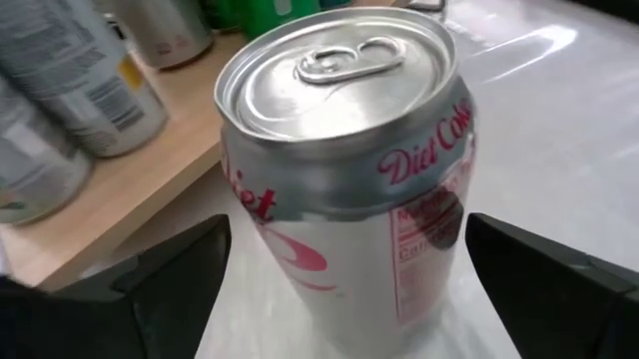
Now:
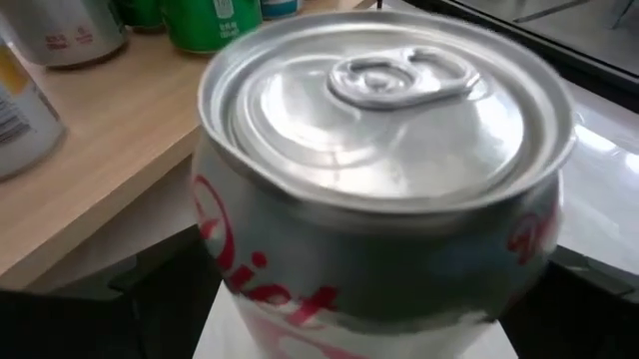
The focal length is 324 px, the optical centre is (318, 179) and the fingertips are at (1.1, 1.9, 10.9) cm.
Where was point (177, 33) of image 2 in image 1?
[247, 31]
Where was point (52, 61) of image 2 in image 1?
[161, 63]
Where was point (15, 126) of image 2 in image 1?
[136, 113]
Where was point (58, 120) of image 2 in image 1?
[163, 108]
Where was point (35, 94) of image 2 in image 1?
[147, 89]
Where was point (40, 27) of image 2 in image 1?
[152, 38]
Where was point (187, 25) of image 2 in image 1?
[253, 25]
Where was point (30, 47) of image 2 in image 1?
[147, 54]
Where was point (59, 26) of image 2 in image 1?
[164, 36]
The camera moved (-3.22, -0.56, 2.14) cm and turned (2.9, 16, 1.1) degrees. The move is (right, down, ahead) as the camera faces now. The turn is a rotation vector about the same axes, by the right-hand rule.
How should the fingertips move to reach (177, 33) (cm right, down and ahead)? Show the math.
In image 1: (247, 31)
Lens distortion: small
With the camera's turn undone = (247, 31) rotated by (-2.9, -16, -1.1) degrees = (143, 38)
Shift in x = 143 − 177 = -34 px
Pixels from centre = 143 − 318 = -175 px
Depth = (focal length × move right − pixels from centre × move ahead) / shift = (324 × (-3.22) − (-175) × 2.14) / (-34) = (-1043.28 − (-374.5)) / (-34) = -668.78 / (-34) = 19.7 cm
Right of the camera ≈ -8.6 cm
Down from the camera ≈ -9.0 cm
From the fingertips = (right, down, depth) − fingertips = (-8.6, -9.0, 19.7) − (1.1, 1.9, 10.9) = (-9.7, -10.9, 8.8) cm
Would closing now pinch that exact spot? no
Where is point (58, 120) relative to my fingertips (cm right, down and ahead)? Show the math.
In image 1: (163, 108)
Lens distortion: small
With the camera's turn undone = (163, 108) rotated by (-2.9, -16, -1.1) degrees = (32, 117)
Shift in x = 32 − 58 = -26 px
Pixels from centre = 32 − 318 = -286 px
Depth = (focal length × move right − pixels from centre × move ahead) / shift = (324 × (-3.22) − (-286) × 2.14) / (-26) = (-1043.28 − (-612.04)) / (-26) = -431.24 / (-26) = 16.6 cm
Right of the camera ≈ -13.5 cm
Down from the camera ≈ -3.1 cm
From the fingertips = (right, down, depth) − fingertips = (-13.5, -3.1, 16.6) − (1.1, 1.9, 10.9) = (-14.6, -5.0, 5.7) cm
Would closing now pinch that exact spot? no
